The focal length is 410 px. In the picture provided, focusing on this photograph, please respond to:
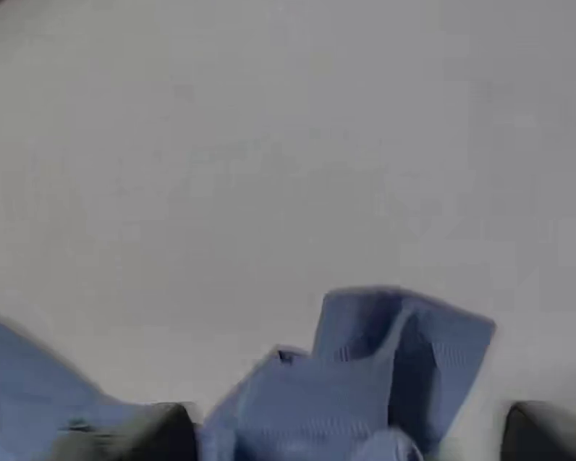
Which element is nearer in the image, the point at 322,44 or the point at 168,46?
the point at 322,44

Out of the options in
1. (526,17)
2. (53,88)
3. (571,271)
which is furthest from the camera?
(53,88)

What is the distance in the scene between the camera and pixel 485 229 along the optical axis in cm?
15.3

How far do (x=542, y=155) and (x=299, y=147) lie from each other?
0.119 metres

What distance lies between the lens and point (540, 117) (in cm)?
16.7

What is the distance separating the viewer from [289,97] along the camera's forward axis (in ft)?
0.759

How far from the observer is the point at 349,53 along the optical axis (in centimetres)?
23.2

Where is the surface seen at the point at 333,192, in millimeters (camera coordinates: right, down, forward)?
(21, -17, 188)

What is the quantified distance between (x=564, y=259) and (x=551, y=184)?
0.036 meters

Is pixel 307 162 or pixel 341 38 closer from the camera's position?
pixel 307 162

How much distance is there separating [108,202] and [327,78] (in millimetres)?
154

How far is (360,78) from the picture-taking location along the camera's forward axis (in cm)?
21.9

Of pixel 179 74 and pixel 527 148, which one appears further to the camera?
pixel 179 74

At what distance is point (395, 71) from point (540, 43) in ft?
0.290

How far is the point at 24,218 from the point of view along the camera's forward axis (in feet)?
0.931

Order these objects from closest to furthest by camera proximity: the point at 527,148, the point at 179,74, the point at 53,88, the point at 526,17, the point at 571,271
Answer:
1. the point at 571,271
2. the point at 527,148
3. the point at 526,17
4. the point at 179,74
5. the point at 53,88

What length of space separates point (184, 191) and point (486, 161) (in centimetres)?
15.7

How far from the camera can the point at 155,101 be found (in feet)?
0.924

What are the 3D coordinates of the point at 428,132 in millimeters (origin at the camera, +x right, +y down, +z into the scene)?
(66, -47, 185)

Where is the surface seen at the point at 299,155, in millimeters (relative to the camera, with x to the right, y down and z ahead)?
(6, -38, 206)

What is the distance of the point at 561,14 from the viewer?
19.2 centimetres

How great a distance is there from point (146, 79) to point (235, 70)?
0.088 metres

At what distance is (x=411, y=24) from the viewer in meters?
0.228
